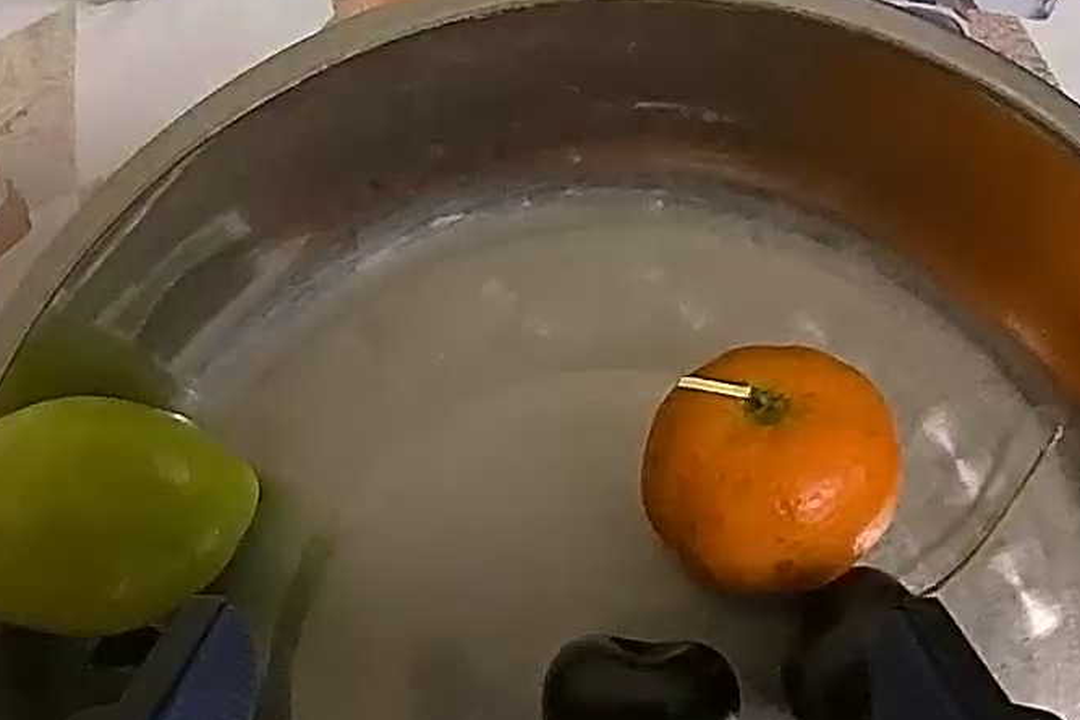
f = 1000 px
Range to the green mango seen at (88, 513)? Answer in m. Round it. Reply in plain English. In this image, the depth of the green mango seen at (88, 513) is roughly 0.13 m.
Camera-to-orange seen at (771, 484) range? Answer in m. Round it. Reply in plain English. The orange seen at (771, 484) appears at a camera distance of 0.13 m.
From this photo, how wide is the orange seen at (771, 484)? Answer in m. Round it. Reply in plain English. From the image, the width of the orange seen at (771, 484) is estimated at 0.04 m.
